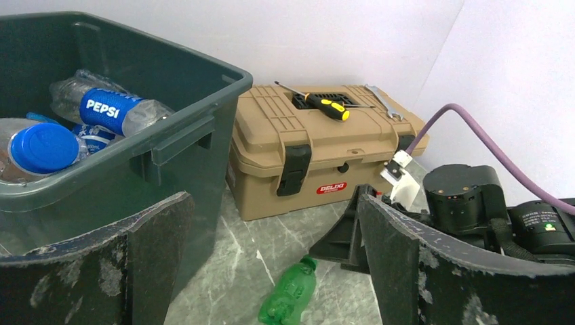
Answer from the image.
Query: Seen from in front of a backlit sign showing this photo, does the green bottle at pixel (284, 305) appear to the right or left of the blue cap at pixel (45, 147)?
Result: right
Query: Would the claim 'the green bottle at pixel (284, 305) sits to the left of the blue cap at pixel (45, 147) from the camera's view' be a mistake?
Result: yes
Query: A robot reported the green bottle at pixel (284, 305) as the more distant object compared with the blue cap at pixel (45, 147). Was that report accurate?
Result: yes
